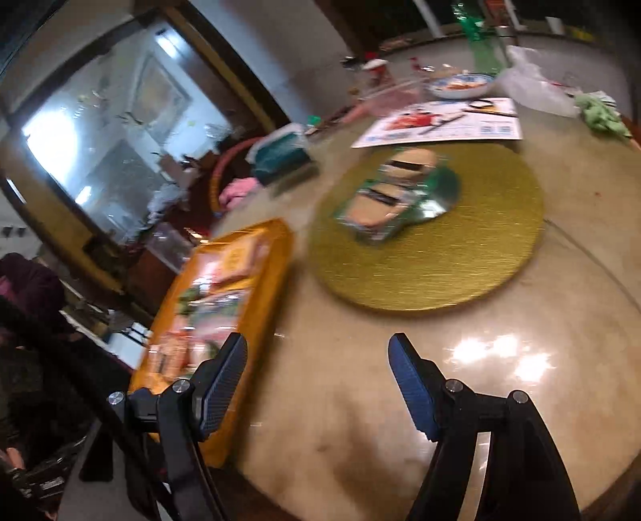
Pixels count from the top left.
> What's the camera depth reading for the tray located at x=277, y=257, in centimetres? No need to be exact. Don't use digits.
twenty-nine centimetres
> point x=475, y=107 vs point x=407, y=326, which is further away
point x=475, y=107
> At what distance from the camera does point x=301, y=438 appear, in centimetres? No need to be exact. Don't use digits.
twenty centimetres
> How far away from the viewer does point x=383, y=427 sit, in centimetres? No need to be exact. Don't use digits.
seventeen centimetres
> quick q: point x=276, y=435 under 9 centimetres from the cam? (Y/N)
N
